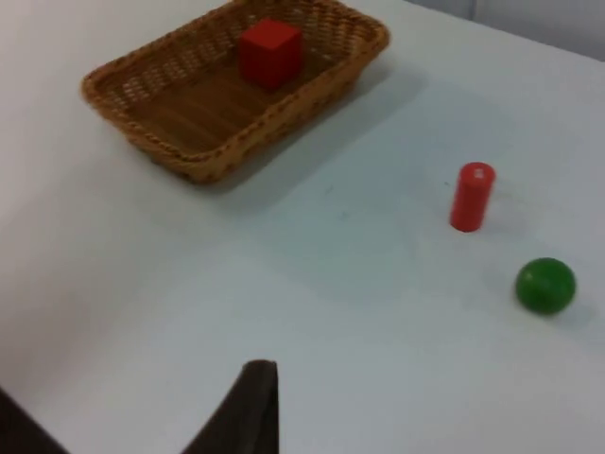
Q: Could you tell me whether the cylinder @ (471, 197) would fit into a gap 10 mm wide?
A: no
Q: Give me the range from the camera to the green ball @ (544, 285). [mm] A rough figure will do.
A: 427 mm
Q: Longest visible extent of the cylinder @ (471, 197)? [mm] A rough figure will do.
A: 64 mm
